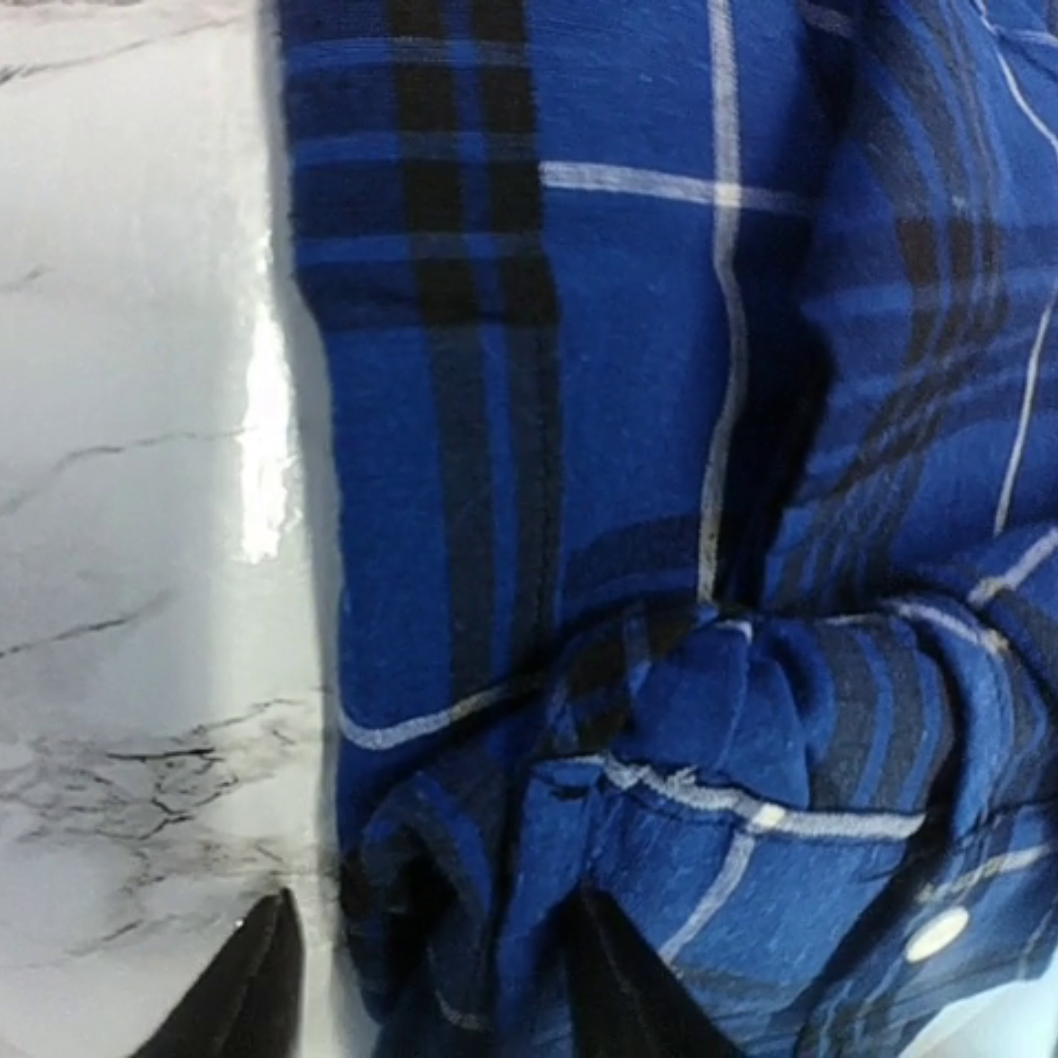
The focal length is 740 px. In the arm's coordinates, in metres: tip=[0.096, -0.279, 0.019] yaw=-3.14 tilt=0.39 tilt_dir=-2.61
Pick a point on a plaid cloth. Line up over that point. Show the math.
Plaid cloth: at (715, 303)
Spot straight below the gripper: (435, 930)
Offset right in the image ≈ 0.037 m
Offset up in the image ≈ 0.082 m
Image right, in the arm's axes = (cos(yaw), sin(yaw)) = (cos(-3.14), sin(-3.14)) = (-1.000, -0.002)
Image up, in the arm's axes = (-sin(yaw), cos(yaw)) = (0.002, -1.000)
Move = offset right * image right + offset up * image up = 0.037 * (-1.000, -0.002) + 0.082 * (0.002, -1.000) = (-0.037, -0.082) m
Target = tip + move = (0.096, -0.279) + (-0.037, -0.082) = (0.059, -0.361) m
Distance to move = sqrt((-0.037)^2 + (-0.082)^2) = 0.090 m
Lined up before moving (within 0.02 m)? 0.090 >= 0.02, so no
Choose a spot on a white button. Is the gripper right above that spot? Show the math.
White button: at (951, 924)
Spot straight below the gripper: (435, 930)
Offset right in the image ≈ 0.080 m
Offset up in the image ≈ -0.011 m
Image right, in the arm's axes = (cos(yaw), sin(yaw)) = (cos(-3.14), sin(-3.14)) = (-1.000, -0.002)
Image up, in the arm's axes = (-sin(yaw), cos(yaw)) = (0.002, -1.000)
Move = offset right * image right + offset up * image up = 0.080 * (-1.000, -0.002) + (-0.011) * (0.002, -1.000) = (-0.080, 0.011) m
Target = tip + move = (0.096, -0.279) + (-0.080, 0.011) = (0.016, -0.268) m
Distance to move = sqrt((-0.080)^2 + 0.011^2) = 0.081 m
Lined up (within 0.02 m)? 0.081 >= 0.02, so no
